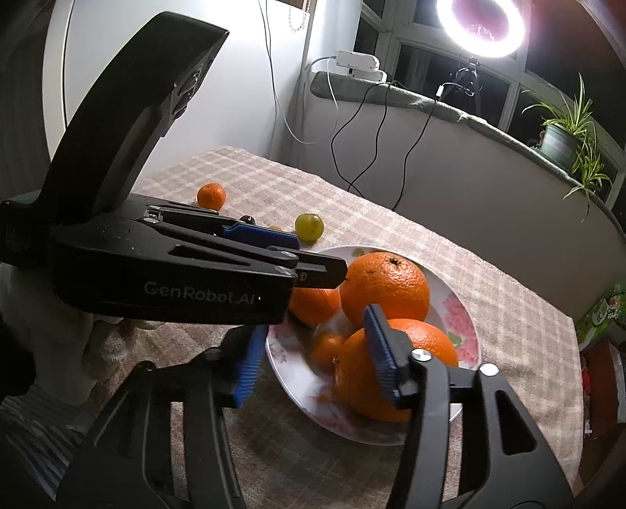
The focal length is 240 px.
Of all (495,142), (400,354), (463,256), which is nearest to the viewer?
(400,354)

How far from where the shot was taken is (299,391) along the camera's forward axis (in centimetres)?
12.3

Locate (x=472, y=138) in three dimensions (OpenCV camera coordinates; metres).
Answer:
(0.375, -0.258, 0.438)

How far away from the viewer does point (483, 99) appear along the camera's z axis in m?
0.853

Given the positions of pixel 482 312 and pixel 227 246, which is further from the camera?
pixel 482 312

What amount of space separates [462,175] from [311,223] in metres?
0.461

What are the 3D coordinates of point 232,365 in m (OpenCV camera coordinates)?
(-0.028, 0.040, 0.072)

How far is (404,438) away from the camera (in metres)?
0.101

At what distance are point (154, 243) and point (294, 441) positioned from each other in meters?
0.144

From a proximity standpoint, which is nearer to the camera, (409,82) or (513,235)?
(513,235)

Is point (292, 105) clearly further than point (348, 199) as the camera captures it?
Yes

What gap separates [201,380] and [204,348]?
0.117 m

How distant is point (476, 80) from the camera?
0.438 metres

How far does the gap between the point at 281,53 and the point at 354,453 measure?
0.756 meters

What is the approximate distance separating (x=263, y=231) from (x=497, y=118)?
4.544 ft

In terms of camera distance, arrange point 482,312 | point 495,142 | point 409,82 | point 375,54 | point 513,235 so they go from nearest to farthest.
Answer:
point 482,312 → point 495,142 → point 513,235 → point 375,54 → point 409,82

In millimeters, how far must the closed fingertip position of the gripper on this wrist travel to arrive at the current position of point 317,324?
36

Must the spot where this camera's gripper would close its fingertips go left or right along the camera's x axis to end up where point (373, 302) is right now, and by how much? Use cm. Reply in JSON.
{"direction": "right", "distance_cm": 3.9}

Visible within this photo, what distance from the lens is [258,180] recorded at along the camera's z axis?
0.379 meters

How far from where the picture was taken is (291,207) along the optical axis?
13.02 inches

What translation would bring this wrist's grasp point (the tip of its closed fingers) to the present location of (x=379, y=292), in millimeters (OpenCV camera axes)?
(44, -6, 30)

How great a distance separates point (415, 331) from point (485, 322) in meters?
0.177

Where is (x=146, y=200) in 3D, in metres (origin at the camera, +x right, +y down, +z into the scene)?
(-0.097, -0.027, 0.113)

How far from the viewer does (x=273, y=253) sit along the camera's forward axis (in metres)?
0.100

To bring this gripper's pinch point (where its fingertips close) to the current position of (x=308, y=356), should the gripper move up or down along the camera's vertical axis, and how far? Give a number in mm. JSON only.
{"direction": "down", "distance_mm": 38}

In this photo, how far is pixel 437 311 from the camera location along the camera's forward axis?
0.199m

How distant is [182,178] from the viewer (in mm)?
359
